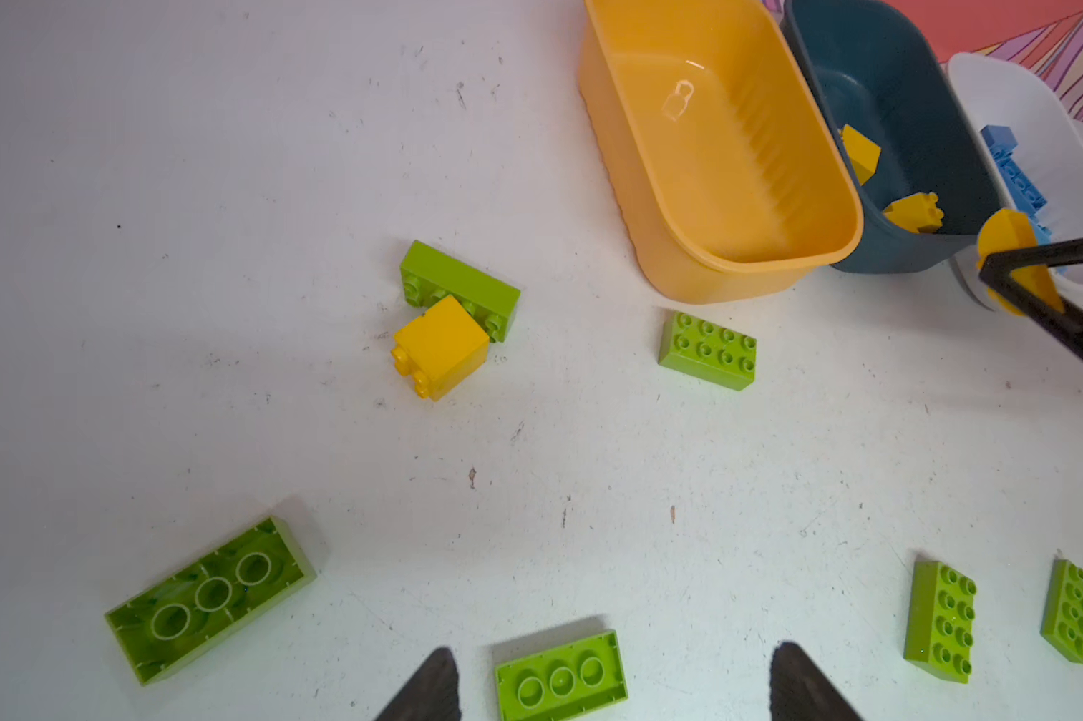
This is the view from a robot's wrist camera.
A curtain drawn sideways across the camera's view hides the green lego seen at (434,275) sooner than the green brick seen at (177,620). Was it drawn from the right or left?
right
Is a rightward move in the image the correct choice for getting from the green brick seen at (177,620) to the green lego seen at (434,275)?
yes
